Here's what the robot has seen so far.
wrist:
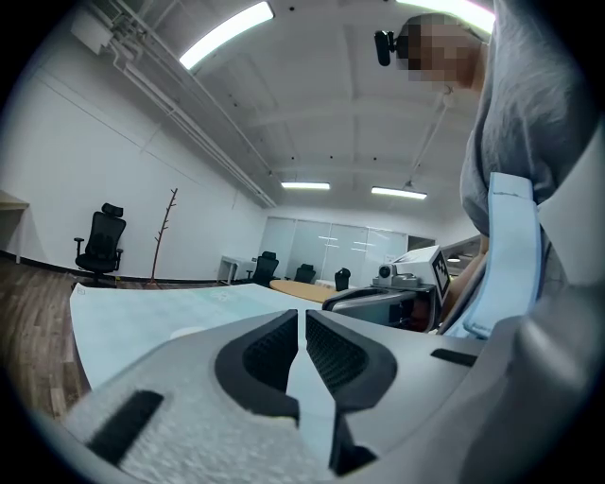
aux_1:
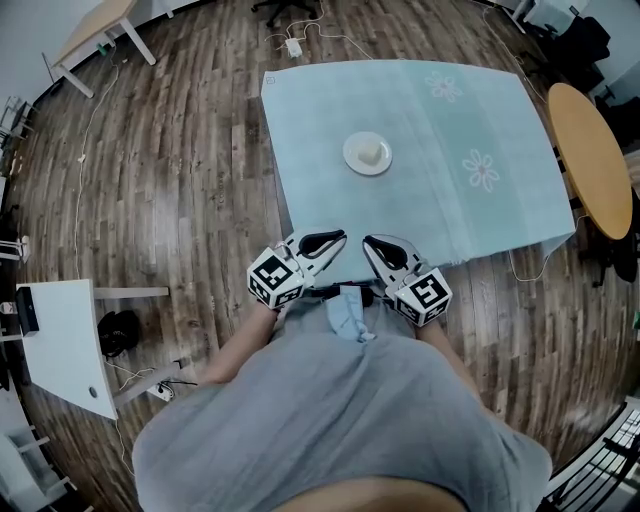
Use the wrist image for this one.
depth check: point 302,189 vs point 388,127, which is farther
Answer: point 302,189
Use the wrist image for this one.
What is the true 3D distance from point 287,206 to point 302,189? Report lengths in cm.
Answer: approximately 73 cm
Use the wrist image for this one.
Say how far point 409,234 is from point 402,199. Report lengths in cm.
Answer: approximately 107 cm
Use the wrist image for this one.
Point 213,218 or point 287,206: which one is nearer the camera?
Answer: point 213,218
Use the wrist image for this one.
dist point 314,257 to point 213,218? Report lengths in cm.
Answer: approximately 279 cm
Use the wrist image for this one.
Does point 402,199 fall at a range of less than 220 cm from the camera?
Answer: no
